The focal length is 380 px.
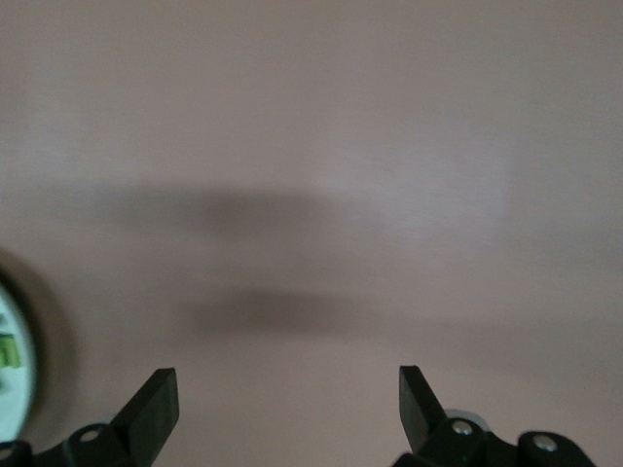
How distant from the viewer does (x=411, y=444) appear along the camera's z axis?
12.9cm

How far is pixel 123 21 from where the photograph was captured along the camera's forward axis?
271 mm

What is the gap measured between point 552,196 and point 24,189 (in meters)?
0.391

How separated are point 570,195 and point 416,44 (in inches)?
6.04

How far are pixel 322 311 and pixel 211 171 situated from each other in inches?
5.20

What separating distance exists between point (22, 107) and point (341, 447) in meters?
0.353

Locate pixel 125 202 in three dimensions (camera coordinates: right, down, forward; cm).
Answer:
(-14.2, -2.4, 28.1)

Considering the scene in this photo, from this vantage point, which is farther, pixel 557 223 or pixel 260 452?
pixel 260 452

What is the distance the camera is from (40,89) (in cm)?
27.8

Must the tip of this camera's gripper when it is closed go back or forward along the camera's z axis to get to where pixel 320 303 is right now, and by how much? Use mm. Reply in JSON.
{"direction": "forward", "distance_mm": 117}

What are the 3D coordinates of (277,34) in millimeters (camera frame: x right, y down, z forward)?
(-25, -143, 266)

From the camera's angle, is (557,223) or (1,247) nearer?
(557,223)

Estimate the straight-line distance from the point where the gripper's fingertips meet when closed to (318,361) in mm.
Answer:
127

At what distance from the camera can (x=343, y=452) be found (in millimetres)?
290

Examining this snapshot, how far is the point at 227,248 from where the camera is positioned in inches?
11.05

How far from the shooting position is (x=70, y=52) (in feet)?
0.900

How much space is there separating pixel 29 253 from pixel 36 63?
14.2 cm

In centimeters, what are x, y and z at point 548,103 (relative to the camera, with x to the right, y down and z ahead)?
(16.5, -9.2, 26.2)

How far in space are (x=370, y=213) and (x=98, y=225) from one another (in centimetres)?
20.4

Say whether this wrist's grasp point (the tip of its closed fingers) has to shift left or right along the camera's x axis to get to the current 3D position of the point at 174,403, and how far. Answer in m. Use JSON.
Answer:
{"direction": "left", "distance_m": 0.044}

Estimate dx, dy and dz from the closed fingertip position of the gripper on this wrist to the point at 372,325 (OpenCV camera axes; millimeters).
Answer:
(55, 8, 117)

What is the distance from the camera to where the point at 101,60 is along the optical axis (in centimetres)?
27.4

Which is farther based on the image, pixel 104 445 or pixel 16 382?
pixel 16 382

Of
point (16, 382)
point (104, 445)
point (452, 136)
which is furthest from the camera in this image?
point (16, 382)

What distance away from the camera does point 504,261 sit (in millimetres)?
272

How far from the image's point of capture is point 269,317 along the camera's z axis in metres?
0.284

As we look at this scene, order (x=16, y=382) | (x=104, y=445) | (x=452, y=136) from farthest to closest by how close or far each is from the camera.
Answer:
(x=16, y=382) → (x=452, y=136) → (x=104, y=445)
